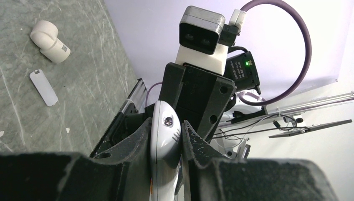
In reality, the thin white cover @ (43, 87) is 0.9 inches wide.
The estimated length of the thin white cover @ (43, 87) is 2.4 inches.
